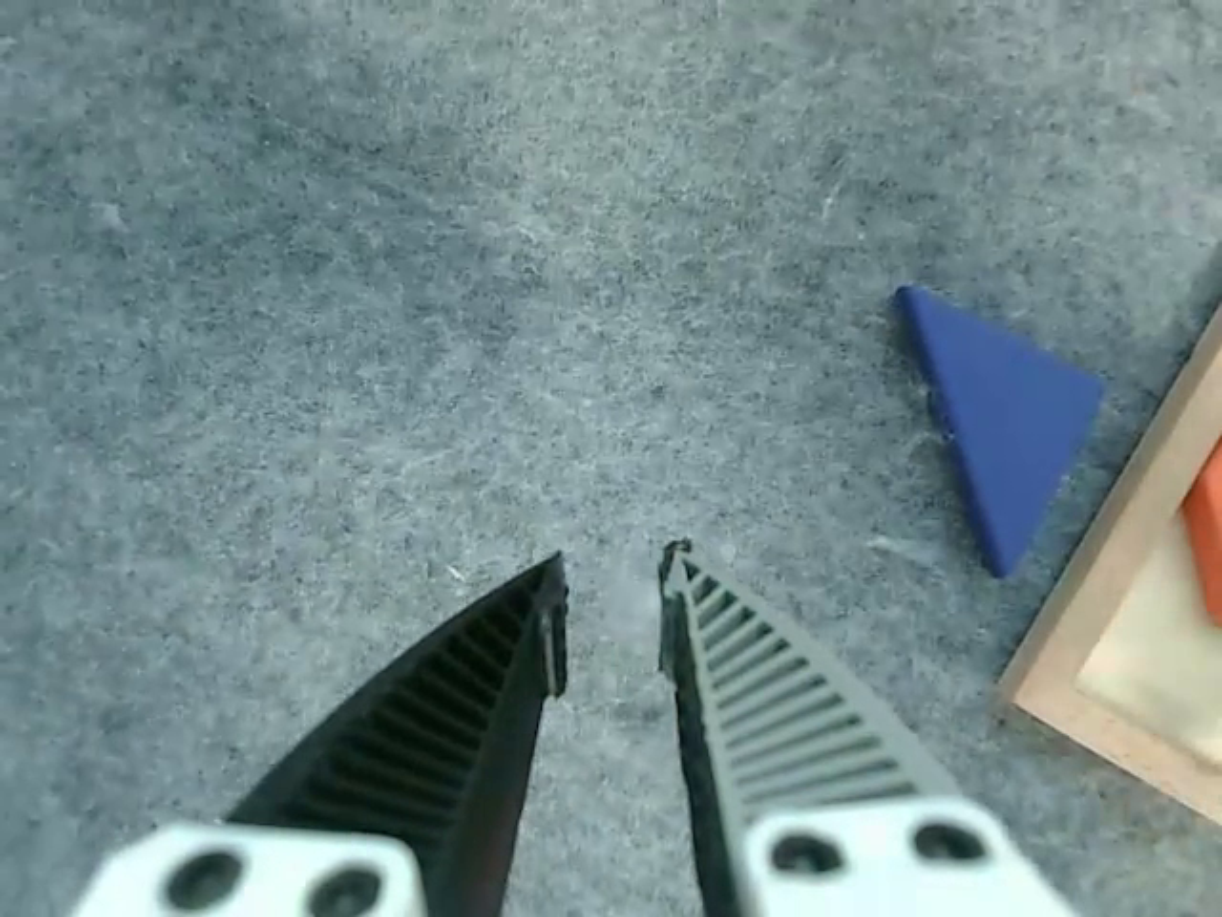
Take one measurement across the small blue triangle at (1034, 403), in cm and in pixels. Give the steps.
Actual span ~ 3.4 cm
Edges: (947, 434), (1100, 381)
Apparent span = sqrt((1100 - 947)**2 + (434 - 381)**2) = 162 px
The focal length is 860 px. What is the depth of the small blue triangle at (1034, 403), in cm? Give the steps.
Distance from the camera = focal length * actual span / apparent span = 860 * 3.4 / 162 = 18.0 cm
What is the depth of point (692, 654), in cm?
10.4
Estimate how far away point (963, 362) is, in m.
0.18
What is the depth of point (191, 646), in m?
0.19
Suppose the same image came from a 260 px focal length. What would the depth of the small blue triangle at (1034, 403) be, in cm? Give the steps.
Distance from the camera = focal length * actual span / apparent span = 260 * 3.4 / 162 = 5.5 cm
